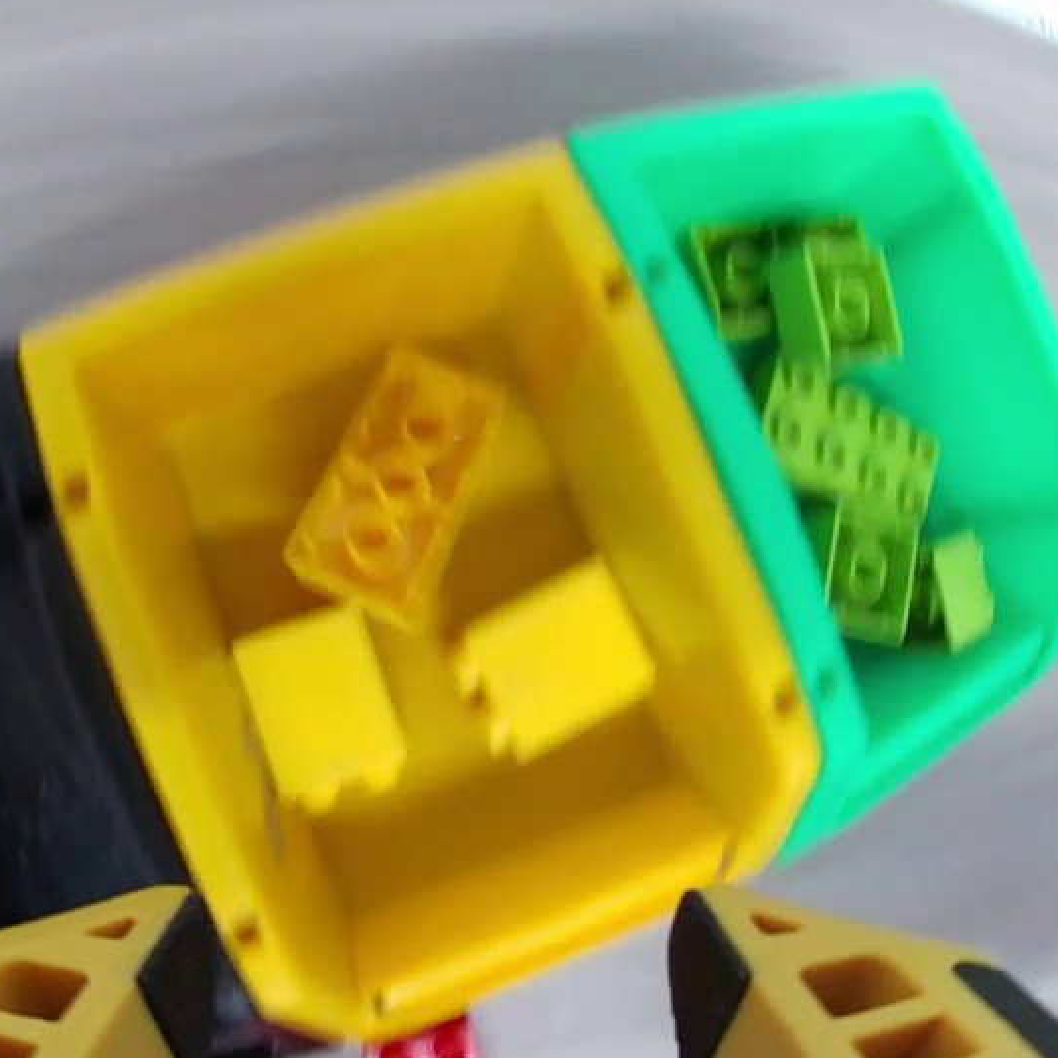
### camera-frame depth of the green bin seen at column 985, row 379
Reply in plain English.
About 18.8 cm from the camera.

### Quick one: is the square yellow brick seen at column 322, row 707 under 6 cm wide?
yes

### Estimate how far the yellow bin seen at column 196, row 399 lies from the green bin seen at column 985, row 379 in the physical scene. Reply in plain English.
Roughly 21.5 cm in a straight line.

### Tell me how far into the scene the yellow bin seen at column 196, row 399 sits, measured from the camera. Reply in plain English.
19.8 cm or so.

